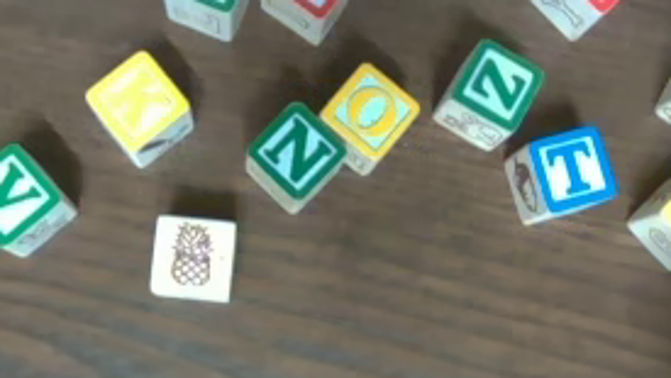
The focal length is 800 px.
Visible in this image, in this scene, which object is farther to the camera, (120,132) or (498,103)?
(498,103)

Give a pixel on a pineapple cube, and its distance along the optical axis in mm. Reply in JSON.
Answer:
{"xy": [193, 257], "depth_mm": 299}

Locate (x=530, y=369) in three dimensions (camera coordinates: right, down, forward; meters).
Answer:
(0.083, 0.077, 0.338)

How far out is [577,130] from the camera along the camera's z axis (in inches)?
12.94

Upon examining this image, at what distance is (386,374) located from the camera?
0.33 meters

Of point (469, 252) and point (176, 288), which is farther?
point (469, 252)

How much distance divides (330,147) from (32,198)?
11.6 centimetres

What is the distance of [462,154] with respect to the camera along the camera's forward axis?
353 millimetres

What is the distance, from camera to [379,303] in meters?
0.34

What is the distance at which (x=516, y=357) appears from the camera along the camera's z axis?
1.109ft

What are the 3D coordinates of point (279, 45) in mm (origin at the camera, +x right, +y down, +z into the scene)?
(-25, -61, 353)

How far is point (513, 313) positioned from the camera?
0.34m

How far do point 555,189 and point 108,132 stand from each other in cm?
18.5

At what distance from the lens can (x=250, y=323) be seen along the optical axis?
0.33m

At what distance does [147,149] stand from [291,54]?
0.259 feet

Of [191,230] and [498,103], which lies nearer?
[191,230]

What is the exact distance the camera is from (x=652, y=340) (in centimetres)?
34.7

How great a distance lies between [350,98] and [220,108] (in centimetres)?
6.0
